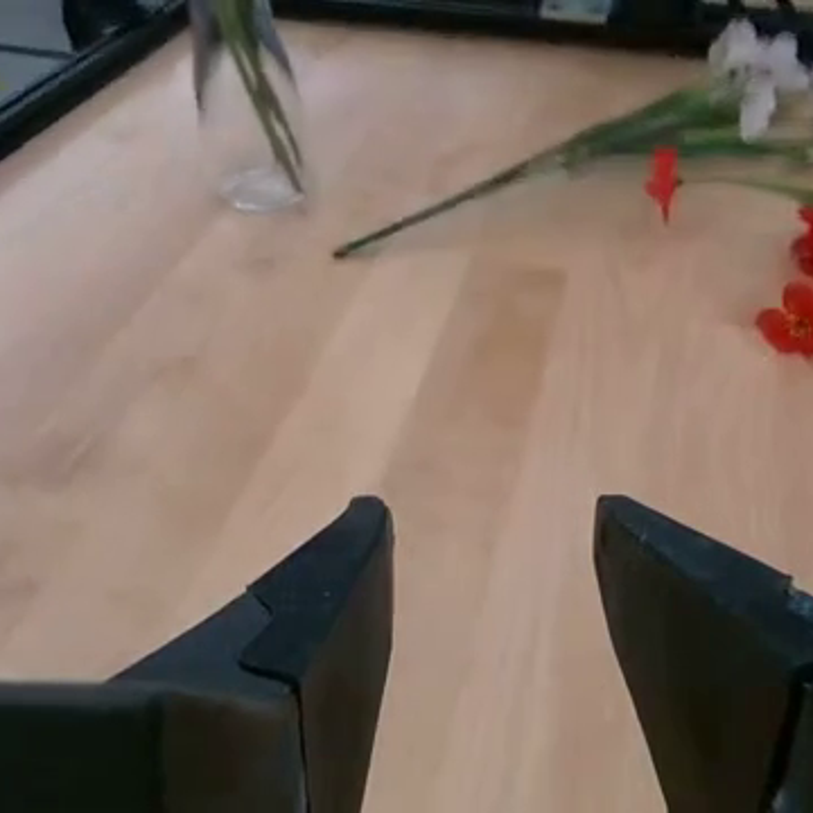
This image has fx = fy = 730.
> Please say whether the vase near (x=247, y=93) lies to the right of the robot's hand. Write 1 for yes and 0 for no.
0
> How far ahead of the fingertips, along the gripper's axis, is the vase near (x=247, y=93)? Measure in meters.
0.298m.
